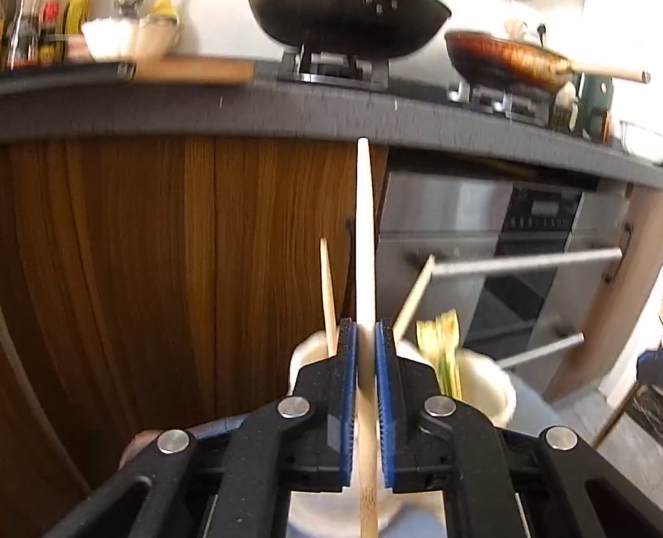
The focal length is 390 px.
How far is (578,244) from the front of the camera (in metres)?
0.615

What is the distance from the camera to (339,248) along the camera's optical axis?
443mm

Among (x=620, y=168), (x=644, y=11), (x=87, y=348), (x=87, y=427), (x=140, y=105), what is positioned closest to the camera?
(x=140, y=105)

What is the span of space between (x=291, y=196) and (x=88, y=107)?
0.222 metres

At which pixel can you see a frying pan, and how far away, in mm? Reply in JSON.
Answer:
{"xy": [512, 64], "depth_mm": 630}

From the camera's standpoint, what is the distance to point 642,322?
938 mm

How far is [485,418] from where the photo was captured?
73 mm

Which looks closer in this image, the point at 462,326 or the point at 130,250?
the point at 130,250

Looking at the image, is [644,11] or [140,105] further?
[644,11]

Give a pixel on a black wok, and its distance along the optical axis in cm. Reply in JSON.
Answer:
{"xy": [348, 11], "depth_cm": 44.8}

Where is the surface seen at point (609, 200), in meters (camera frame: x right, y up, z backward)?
(0.534, 0.123, -0.595)

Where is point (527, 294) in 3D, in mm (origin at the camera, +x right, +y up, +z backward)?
(347, -49, -622)

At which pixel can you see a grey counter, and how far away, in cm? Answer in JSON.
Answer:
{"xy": [304, 111], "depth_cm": 32.6}

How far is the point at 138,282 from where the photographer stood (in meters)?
0.381

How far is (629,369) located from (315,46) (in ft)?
4.336

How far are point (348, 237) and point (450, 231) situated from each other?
5.74 inches

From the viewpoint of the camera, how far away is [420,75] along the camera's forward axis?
929 mm

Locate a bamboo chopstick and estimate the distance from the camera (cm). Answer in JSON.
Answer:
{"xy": [364, 217], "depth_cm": 15.2}

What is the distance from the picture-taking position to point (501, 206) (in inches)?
19.60

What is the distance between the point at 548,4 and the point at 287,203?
4.016 feet

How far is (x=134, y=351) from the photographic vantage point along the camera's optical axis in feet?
1.374
